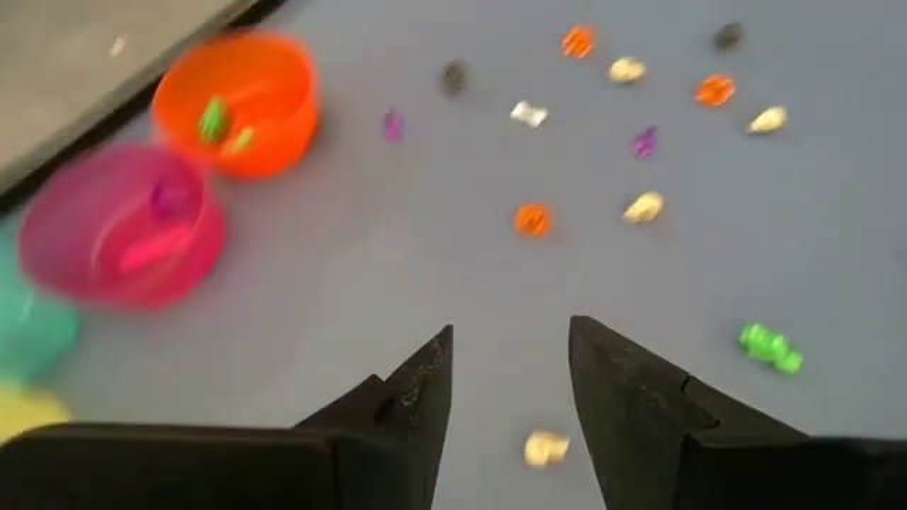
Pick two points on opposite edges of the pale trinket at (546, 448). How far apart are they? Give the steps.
Actual span ≈ 2.3 cm
Edges: (525, 448), (567, 448)
Apparent span = 567 - 525 = 42 px
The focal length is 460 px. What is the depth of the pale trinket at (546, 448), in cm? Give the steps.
Depth = focal length * actual span / apparent span = 460 * 2.3 / 42 = 25.2 cm
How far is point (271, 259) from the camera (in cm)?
31.9
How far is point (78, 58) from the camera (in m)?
0.428
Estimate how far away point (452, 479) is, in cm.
25.3
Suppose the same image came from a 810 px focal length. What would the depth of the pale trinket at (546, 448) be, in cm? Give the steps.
Depth = focal length * actual span / apparent span = 810 * 2.3 / 42 = 44.4 cm
